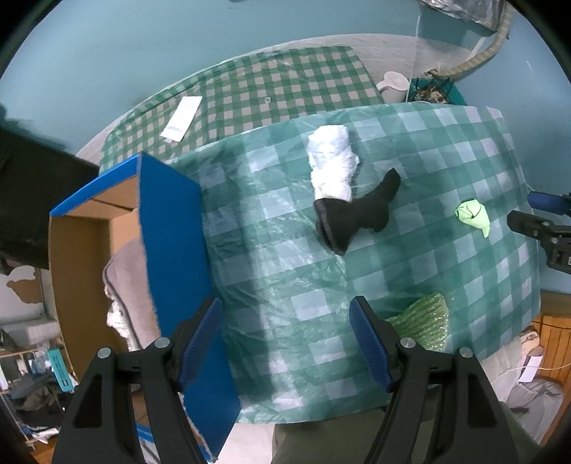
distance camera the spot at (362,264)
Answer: Along the camera's viewing axis, the spot at (362,264) is 223 mm out.
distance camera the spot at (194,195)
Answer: Along the camera's viewing axis, the spot at (194,195) is 233 mm out.
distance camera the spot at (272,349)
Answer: Along the camera's viewing axis, the spot at (272,349) is 230 mm out.
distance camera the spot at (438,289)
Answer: Along the camera's viewing axis, the spot at (438,289) is 207 mm out.
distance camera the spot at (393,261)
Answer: Along the camera's viewing axis, the spot at (393,261) is 219 mm out.
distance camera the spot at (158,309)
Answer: Along the camera's viewing axis, the spot at (158,309) is 137 mm out.
